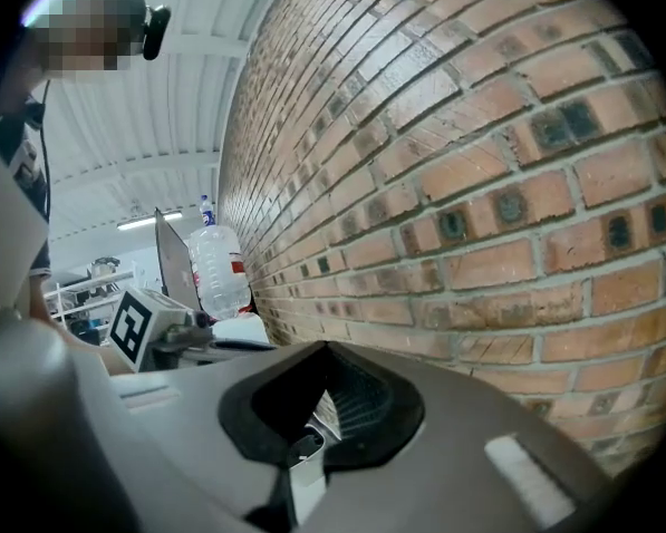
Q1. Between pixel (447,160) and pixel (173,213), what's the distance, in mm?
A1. about 3656 mm

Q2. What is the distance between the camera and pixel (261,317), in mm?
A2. about 1264 mm

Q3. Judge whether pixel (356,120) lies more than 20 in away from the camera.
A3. nope

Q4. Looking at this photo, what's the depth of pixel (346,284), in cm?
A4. about 38.5 cm

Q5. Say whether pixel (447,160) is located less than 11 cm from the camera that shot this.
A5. nope

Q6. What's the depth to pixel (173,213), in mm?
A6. about 2190 mm

